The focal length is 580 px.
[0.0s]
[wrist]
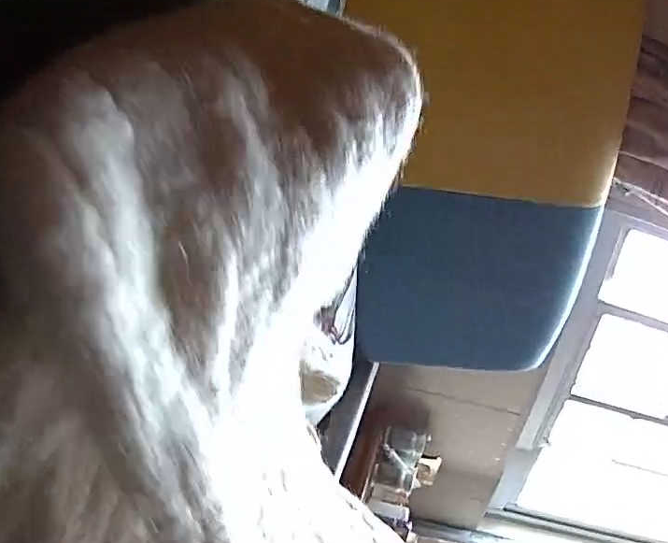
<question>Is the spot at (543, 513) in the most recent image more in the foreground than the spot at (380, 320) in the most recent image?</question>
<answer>No.</answer>
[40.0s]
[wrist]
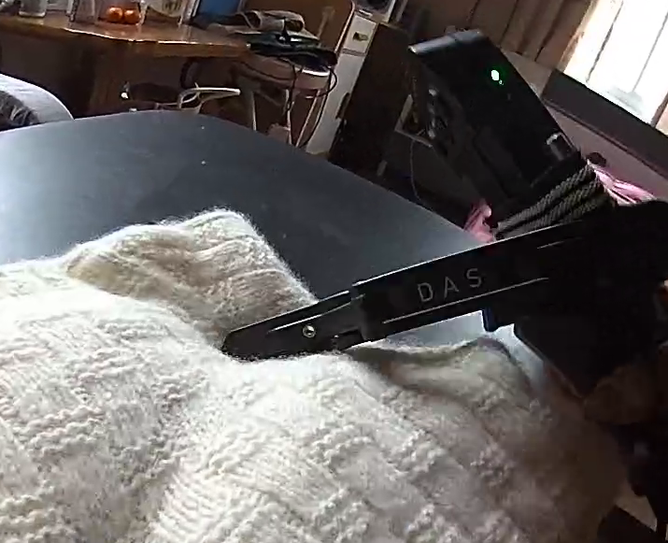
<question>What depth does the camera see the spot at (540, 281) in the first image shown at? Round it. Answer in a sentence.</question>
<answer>The spot at (540, 281) in the first image shown lies at roughly 1.0 meters from the camera.</answer>
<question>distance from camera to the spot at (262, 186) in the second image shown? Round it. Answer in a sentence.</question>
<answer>Measured from the camera, the spot at (262, 186) in the second image shown is 0.6 meters away.</answer>
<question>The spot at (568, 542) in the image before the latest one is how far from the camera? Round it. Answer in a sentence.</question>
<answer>The estimated depth of the spot at (568, 542) in the image before the latest one from the camera is 1.7 meters.</answer>
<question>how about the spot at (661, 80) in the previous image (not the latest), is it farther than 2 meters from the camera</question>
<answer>No.</answer>
